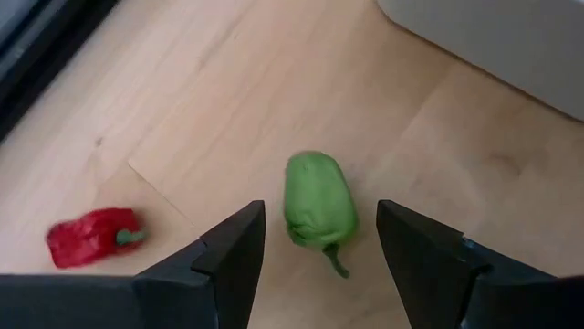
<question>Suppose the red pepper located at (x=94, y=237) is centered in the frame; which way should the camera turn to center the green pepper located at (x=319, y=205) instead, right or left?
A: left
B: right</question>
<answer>B</answer>
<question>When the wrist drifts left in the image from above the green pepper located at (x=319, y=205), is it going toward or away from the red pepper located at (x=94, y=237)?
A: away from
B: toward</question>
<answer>B</answer>
